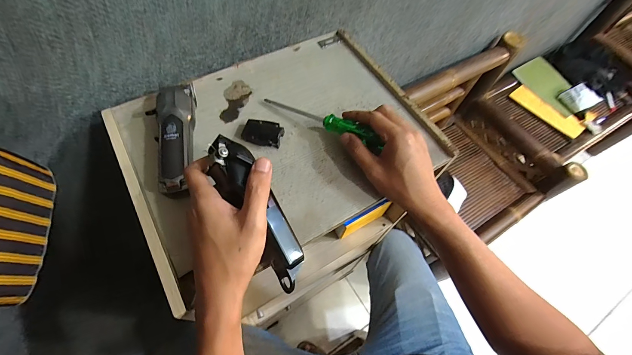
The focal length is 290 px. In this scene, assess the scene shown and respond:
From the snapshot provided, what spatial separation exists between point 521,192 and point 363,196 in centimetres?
98.4

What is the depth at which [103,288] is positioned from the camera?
66.3cm

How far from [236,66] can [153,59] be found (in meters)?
0.118

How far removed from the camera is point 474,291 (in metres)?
0.353

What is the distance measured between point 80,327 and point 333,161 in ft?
1.916

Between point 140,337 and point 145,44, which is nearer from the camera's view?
point 145,44

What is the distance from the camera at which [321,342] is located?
107.4 centimetres

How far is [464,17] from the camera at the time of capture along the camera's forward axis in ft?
2.602

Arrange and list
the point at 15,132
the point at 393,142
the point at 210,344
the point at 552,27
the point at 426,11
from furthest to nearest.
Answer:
the point at 552,27 → the point at 426,11 → the point at 15,132 → the point at 393,142 → the point at 210,344

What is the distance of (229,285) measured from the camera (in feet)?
0.879

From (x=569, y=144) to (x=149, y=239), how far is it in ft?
4.845

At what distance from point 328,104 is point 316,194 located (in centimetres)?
15.3

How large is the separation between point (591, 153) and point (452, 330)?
5.402ft

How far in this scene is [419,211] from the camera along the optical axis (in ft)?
1.121

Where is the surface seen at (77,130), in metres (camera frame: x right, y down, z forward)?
(-0.362, -0.071, 0.445)

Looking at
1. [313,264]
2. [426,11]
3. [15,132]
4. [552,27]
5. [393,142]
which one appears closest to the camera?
[393,142]

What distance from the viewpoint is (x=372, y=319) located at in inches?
25.89

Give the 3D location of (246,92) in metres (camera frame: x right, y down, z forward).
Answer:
(-0.105, -0.129, 0.446)

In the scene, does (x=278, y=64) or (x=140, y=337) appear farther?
(x=140, y=337)

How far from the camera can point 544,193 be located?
1.076 metres

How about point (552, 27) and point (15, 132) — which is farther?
point (552, 27)

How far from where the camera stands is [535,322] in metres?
0.336

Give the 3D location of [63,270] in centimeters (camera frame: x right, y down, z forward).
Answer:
(-51.6, 18.9, 59.9)
